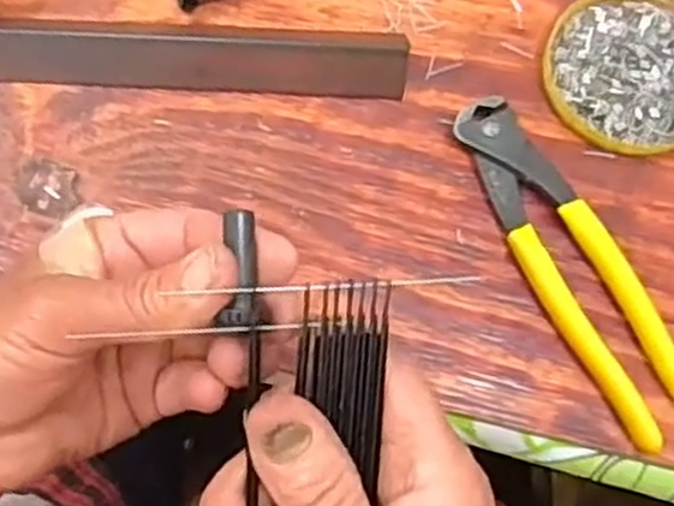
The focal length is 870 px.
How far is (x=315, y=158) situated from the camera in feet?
1.366

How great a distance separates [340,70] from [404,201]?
0.233ft

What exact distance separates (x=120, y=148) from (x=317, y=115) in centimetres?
9.7

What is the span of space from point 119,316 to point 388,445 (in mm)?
89

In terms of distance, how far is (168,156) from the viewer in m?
0.411

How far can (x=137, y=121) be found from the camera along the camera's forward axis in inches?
16.28

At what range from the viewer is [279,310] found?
0.270 metres

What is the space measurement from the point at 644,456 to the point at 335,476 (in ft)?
0.626

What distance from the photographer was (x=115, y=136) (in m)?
0.412

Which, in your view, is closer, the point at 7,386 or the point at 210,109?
the point at 7,386

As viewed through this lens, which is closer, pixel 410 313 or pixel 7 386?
pixel 7 386

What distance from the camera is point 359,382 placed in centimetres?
26.8

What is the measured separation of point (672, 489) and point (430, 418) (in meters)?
0.203

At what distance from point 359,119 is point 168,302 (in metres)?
0.191

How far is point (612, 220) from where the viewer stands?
0.424m

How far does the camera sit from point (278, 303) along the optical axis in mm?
271

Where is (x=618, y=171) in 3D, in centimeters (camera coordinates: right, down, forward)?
(13.0, -4.0, 42.9)

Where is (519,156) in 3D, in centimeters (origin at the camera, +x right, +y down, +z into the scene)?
(8.2, -4.6, 41.3)

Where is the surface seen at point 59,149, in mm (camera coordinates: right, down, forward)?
(-137, -51, 407)

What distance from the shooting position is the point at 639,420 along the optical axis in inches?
15.42
